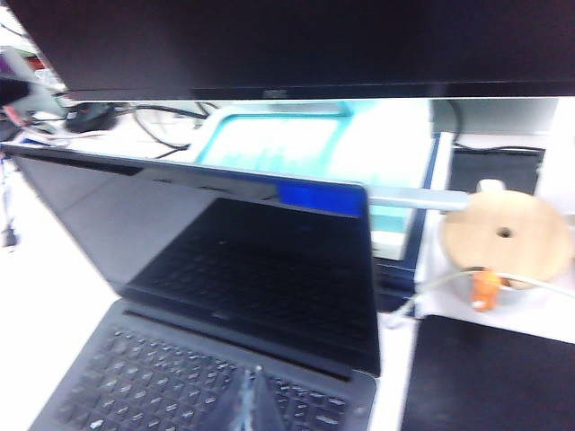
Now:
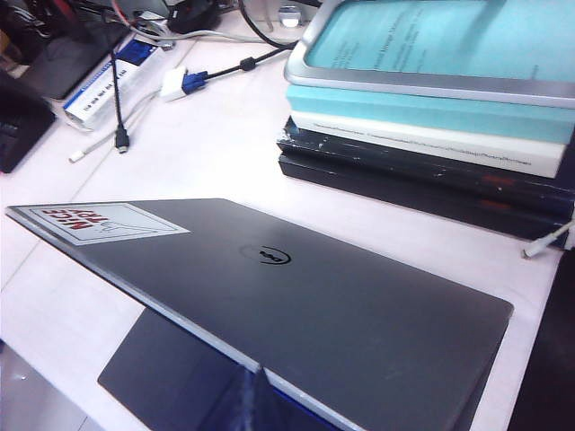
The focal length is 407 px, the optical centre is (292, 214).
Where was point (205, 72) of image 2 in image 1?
hidden
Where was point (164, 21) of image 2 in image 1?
[59, 122]
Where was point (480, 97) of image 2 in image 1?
hidden
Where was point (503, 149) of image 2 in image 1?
hidden
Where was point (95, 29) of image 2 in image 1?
out of view
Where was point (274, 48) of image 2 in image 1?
[169, 149]
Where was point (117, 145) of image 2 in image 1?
[6, 245]
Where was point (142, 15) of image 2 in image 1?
[35, 115]
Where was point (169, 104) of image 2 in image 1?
hidden
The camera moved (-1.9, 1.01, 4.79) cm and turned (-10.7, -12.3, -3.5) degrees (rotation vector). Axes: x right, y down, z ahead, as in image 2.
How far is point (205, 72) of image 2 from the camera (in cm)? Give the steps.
In image 1: hidden, so can't triangulate
Estimated depth ≈ 64.8 cm
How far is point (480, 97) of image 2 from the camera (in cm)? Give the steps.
In image 1: hidden, so can't triangulate
Estimated depth ≈ 32.3 cm
